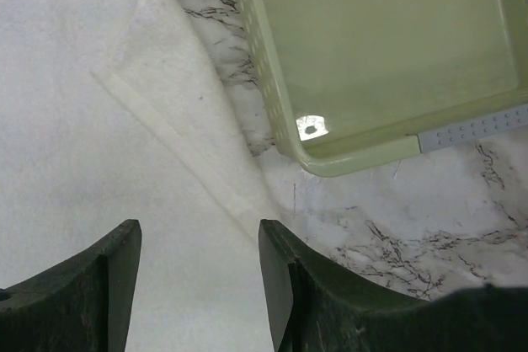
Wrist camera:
fingertips → the towel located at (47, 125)	171 millimetres.
TCP to the basket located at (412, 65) along tool axis	154 millimetres.
left/right shift for the basket	Right 153 millimetres.
